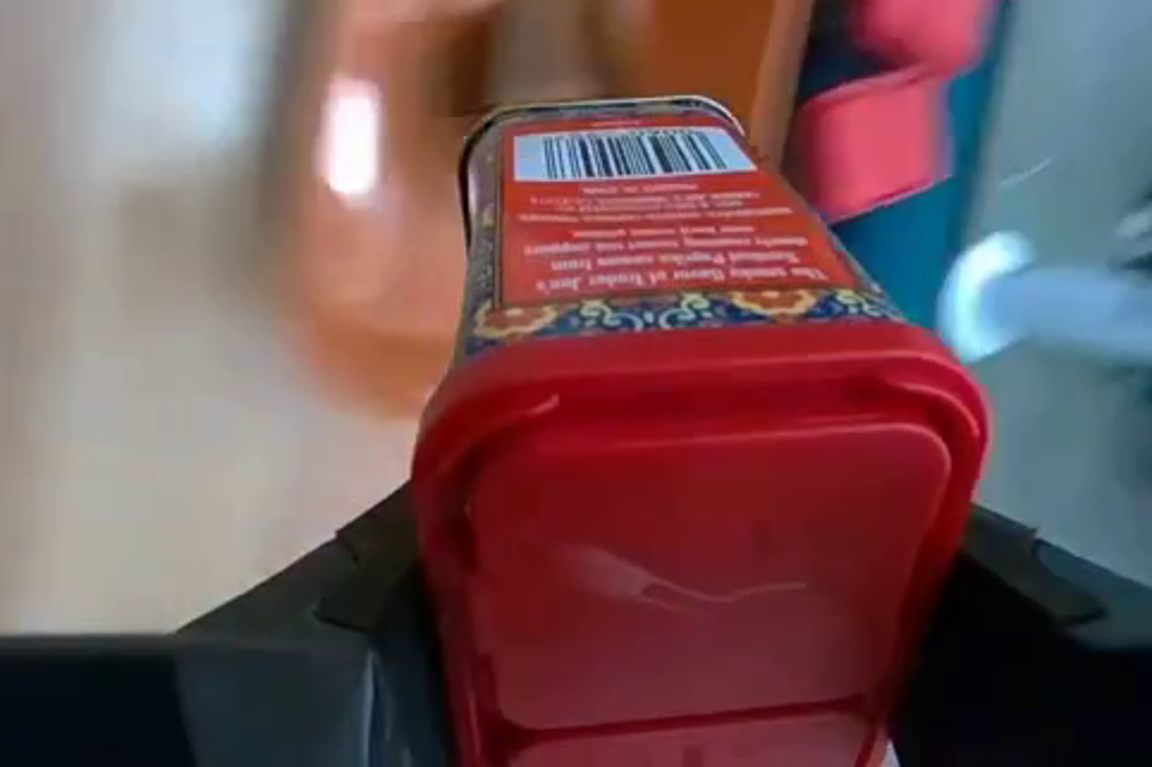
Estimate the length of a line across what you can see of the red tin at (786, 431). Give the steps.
Real span ≈ 4.7 cm
Endpoints: (419, 431), (988, 431)
Apparent span = 988 − 419 = 569 px
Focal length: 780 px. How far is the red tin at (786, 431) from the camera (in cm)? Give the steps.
Distance = focal length × real span / apparent span = 780 × 4.7 / 569 = 6.4 cm
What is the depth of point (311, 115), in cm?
25.5
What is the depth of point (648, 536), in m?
0.07
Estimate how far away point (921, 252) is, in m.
0.35
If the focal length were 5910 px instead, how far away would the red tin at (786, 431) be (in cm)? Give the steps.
Distance = focal length × real span / apparent span = 5910 × 4.7 / 569 = 48.8 cm
